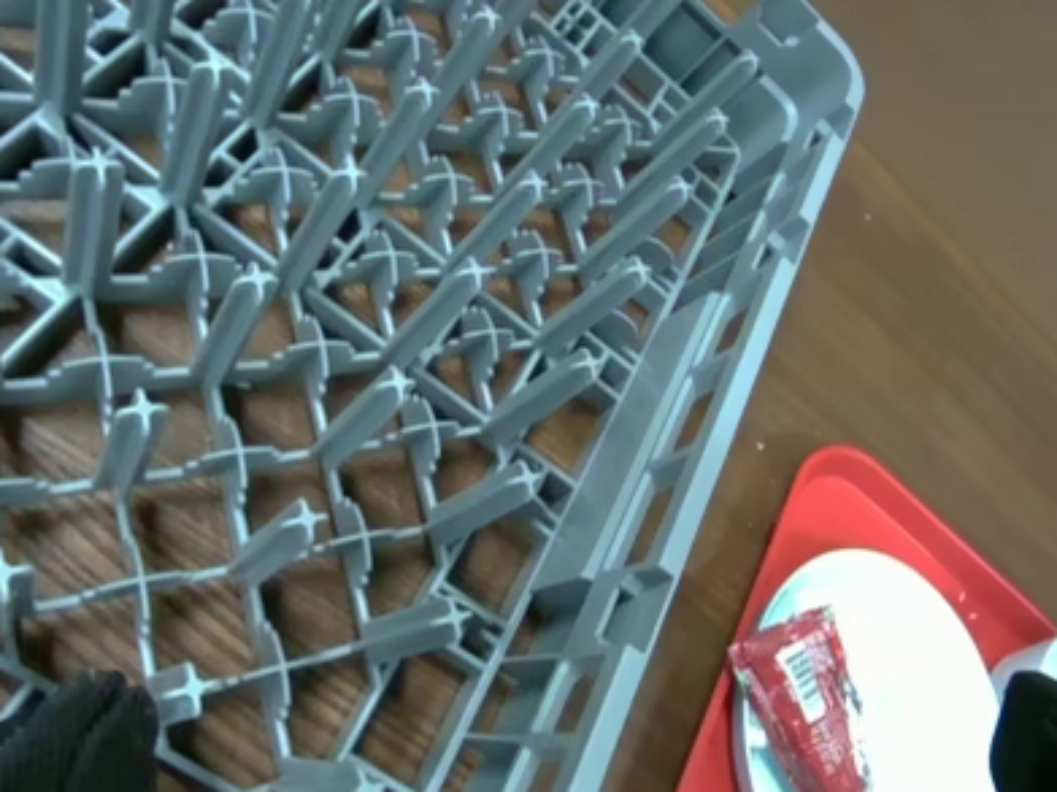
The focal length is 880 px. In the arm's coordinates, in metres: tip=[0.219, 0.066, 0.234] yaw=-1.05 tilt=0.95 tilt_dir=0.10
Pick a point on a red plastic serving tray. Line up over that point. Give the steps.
Red plastic serving tray: pixel (852, 509)
Spot straight below the gripper: (204, 739)
Offset right in the image ≈ 0.327 m
Offset up in the image ≈ 0.128 m
Image right, in the arm's axes = (cos(yaw), sin(yaw)) = (cos(-1.05), sin(-1.05)) = (0.498, -0.867)
Image up, in the arm's axes = (-sin(yaw), cos(yaw)) = (0.867, 0.498)
Move = offset right · image right + offset up · image up = 0.327 · (0.498, -0.867) + 0.128 · (0.867, 0.498) = (0.274, -0.220) m
Goal = tip + move = (0.219, 0.066) + (0.274, -0.220) = (0.493, -0.154) m
Length of the move = √(0.274² + (-0.220)²) = 0.351 m
Lined up already (within 0.02 m)? 0.351 ≥ 0.02, so no
